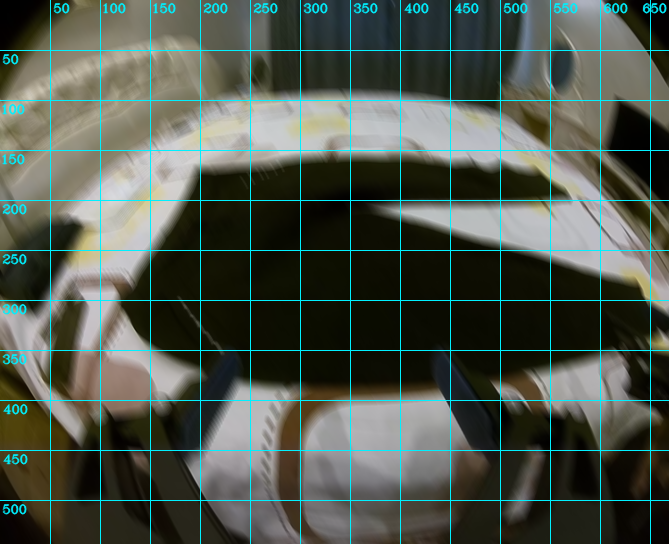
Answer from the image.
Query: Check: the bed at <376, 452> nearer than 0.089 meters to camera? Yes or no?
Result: no
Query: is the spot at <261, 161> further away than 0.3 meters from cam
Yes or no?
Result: yes
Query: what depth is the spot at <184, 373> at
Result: 0.191 meters
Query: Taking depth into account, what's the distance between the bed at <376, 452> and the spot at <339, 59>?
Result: 3.187 meters
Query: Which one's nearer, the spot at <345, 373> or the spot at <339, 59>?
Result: the spot at <345, 373>
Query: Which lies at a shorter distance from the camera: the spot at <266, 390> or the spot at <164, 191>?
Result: the spot at <266, 390>
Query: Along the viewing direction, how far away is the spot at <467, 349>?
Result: 0.201 meters
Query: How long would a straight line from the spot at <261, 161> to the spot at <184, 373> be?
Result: 0.453 meters
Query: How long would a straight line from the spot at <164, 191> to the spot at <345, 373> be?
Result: 0.536 meters
